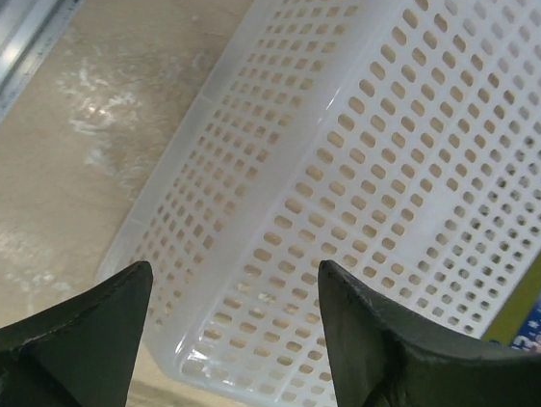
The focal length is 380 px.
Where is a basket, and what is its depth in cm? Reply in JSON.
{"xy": [369, 129], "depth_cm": 18.8}
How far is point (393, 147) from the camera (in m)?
0.19
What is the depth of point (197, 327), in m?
0.19
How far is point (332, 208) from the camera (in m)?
0.20
